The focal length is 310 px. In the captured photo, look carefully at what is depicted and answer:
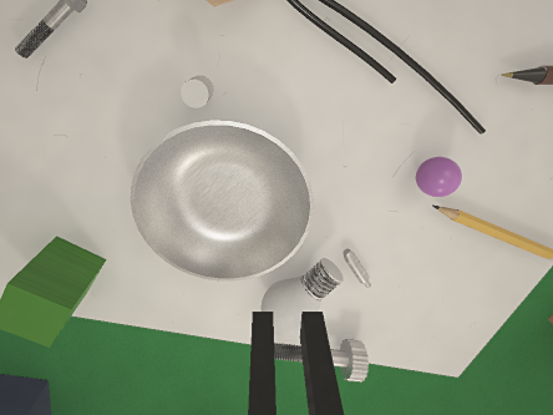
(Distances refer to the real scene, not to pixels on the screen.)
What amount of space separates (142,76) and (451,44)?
0.694ft

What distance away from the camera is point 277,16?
194 mm

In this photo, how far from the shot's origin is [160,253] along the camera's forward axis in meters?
0.243

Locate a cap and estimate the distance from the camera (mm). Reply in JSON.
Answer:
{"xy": [197, 91], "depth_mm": 190}

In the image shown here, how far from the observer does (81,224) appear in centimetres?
26.0

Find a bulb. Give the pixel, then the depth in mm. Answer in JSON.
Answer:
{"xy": [299, 297], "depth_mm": 261}

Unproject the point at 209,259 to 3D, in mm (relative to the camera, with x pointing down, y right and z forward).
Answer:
(44, -57, 263)

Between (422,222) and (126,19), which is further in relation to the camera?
(422,222)

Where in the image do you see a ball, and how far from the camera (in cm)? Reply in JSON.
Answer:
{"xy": [439, 176], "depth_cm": 22.4}

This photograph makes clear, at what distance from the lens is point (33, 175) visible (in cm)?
23.6

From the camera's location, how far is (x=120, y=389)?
1.608m

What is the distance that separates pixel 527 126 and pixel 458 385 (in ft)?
6.373

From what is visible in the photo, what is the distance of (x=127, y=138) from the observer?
0.226 metres

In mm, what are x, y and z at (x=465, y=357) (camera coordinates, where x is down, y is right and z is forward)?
(171, 216, 368)

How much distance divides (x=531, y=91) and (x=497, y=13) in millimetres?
64

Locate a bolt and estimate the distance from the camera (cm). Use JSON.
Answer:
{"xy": [344, 358], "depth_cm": 32.4}

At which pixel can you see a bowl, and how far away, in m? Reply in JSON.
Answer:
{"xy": [222, 201], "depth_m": 0.251}

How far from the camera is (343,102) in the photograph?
22.2cm

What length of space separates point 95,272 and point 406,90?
0.289 meters

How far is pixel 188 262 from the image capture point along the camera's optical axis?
25.6 centimetres

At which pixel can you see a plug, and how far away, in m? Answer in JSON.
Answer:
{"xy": [356, 267], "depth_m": 0.283}
